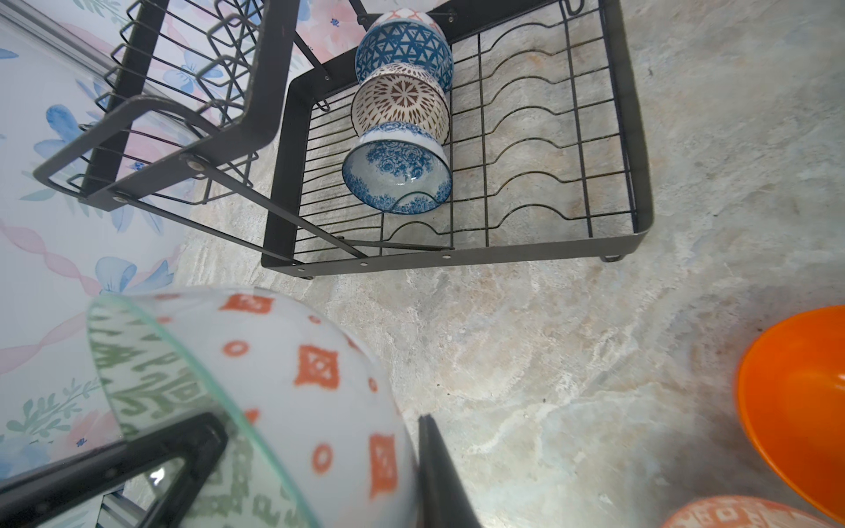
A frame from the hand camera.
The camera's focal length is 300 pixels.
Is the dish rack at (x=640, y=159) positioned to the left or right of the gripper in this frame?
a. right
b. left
a.
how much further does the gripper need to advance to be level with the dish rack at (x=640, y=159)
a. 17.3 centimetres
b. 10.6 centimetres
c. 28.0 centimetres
a.
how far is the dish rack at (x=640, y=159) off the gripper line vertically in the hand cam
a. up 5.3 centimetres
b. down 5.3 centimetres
a.
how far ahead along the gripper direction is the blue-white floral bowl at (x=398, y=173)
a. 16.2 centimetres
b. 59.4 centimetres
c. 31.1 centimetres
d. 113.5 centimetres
c.
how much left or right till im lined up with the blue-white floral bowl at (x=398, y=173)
Right 0.2 centimetres
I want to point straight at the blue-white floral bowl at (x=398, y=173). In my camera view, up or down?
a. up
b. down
a.
